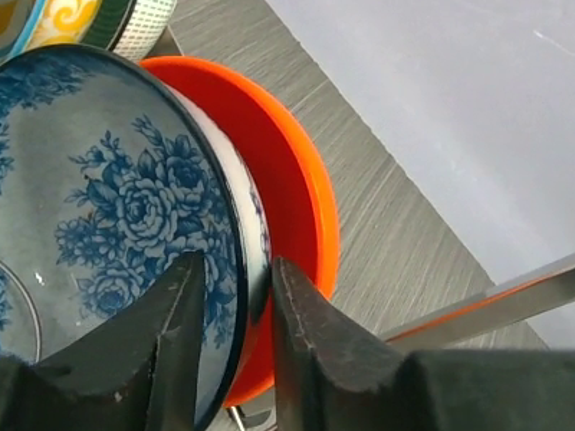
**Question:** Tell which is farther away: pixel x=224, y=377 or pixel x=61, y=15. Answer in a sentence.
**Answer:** Between pixel x=61, y=15 and pixel x=224, y=377, the one that lies farther from the camera is pixel x=61, y=15.

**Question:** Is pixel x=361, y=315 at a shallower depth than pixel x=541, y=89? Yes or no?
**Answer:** Yes

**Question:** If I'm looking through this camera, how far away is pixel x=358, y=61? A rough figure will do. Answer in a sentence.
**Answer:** The range from the camera to pixel x=358, y=61 is 514 millimeters.

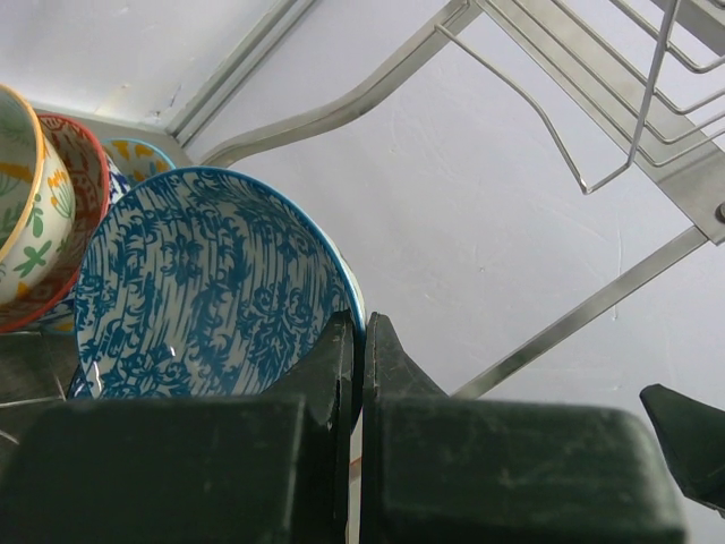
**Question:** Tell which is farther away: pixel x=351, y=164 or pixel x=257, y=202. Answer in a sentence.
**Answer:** Between pixel x=257, y=202 and pixel x=351, y=164, the one that lies farther from the camera is pixel x=351, y=164.

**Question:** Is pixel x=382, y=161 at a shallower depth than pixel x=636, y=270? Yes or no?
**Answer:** No

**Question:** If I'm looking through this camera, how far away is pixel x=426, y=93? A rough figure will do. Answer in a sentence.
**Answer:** The range from the camera to pixel x=426, y=93 is 584 millimeters.

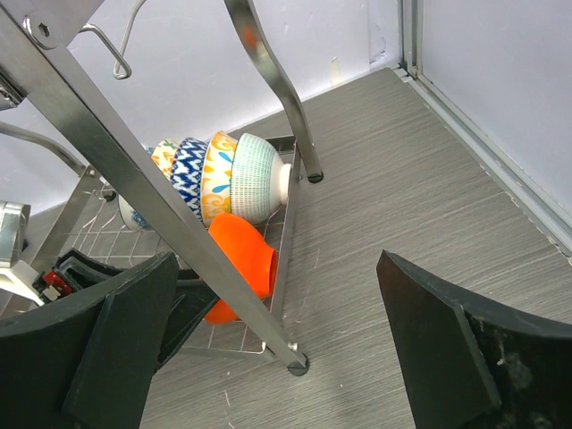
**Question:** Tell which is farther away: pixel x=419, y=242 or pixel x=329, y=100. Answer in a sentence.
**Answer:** Between pixel x=329, y=100 and pixel x=419, y=242, the one that lies farther from the camera is pixel x=329, y=100.

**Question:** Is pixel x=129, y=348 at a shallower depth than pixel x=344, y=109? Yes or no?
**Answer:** Yes

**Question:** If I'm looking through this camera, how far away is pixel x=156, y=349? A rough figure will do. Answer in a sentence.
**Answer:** The range from the camera to pixel x=156, y=349 is 128 millimeters.

